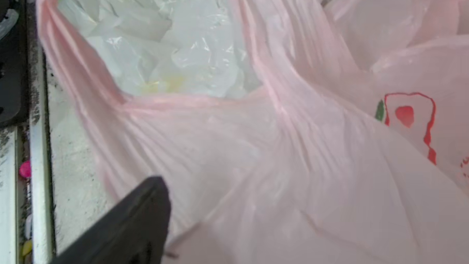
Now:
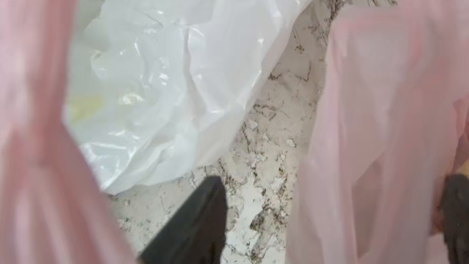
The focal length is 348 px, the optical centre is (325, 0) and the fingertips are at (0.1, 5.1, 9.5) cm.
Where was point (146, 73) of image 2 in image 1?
[212, 58]
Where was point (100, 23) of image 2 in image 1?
[173, 31]
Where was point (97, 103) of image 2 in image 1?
[180, 80]
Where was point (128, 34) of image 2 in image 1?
[196, 33]
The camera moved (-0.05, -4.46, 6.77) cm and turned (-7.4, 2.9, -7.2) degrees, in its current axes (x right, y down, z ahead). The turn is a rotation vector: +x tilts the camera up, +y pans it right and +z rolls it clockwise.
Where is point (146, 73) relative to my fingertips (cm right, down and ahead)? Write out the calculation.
Match in image 1: (212, 58)
Lens distortion: small
Without the rotation = (212, 58) rotated by (7.4, -2.9, 7.2) degrees = (190, -2)
Disparity in y = -2 - 73 = -75 px
Pixels from centre = -2 - 0 = -2 px
Depth = (focal length * move down - pixels from centre * move ahead) / disparity = (348 * (-4.46) - (-2) * 6.77) / (-75) = (-1552.08 - (-13.54)) / (-75) = -1538.54 / (-75) = 20.5 cm
Right of the camera ≈ -10.6 cm
Down from the camera ≈ 4.0 cm
Offset = (right, down, depth) - fingertips = (-10.6, 4.0, 20.5) - (0.1, 5.1, 9.5) = (-10.7, -1.1, 11.0) cm
Would the fingertips close on that exact spot? no
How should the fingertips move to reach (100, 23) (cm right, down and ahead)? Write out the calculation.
Match in image 1: (173, 31)
Lens distortion: small
Without the rotation = (173, 31) rotated by (7.4, -2.9, 7.2) degrees = (152, -35)
Disparity in y = -35 - 23 = -58 px
Pixels from centre = -35 - 0 = -35 px
Depth = (focal length * move down - pixels from centre * move ahead) / disparity = (348 * (-4.46) - (-35) * 6.77) / (-58) = (-1552.08 - (-236.95)) / (-58) = -1315.13 / (-58) = 22.7 cm
Right of the camera = (x - centre x) * depth / focal length = (100 - 325) * 22.7 / 348 = -14.7 cm
Down from the camera = (y - centre y) * depth / focal length = (23 - 0) * 22.7 / 348 = 1.5 cm
Offset = (right, down, depth) - fingertips = (-14.7, 1.5, 22.7) - (0.1, 5.1, 9.5) = (-14.8, -3.6, 13.2) cm
Would the fingertips close on that exact spot? no
